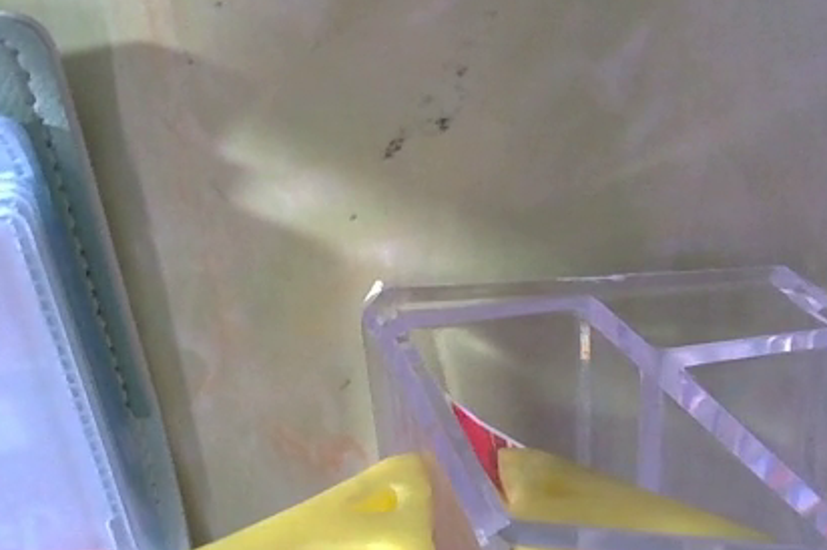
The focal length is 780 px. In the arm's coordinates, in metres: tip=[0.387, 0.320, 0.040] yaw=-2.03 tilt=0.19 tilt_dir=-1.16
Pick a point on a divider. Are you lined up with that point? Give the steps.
Divider: at (753, 372)
Where the gripper would land: (449, 387)
Error right in the picture ≈ 0.048 m
Error up in the picture ≈ -0.002 m
Picture right, in the arm's axes = (cos(yaw), sin(yaw)) = (cos(-2.03), sin(-2.03)) = (-0.443, -0.896)
Picture up, in the arm's axes = (-sin(yaw), cos(yaw)) = (0.896, -0.443)
Move = error right × picture right + error up × picture up = 0.048 × (-0.443, -0.896) + (-0.002) × (0.896, -0.443) = (-0.023, -0.042) m
New position = tip + move = (0.387, 0.320) + (-0.023, -0.042) = (0.364, 0.278) m
Length of the move = √((-0.023)² + (-0.042)²) = 0.048 m
Lined up (within 0.02 m)? 0.048 ≥ 0.02, so no
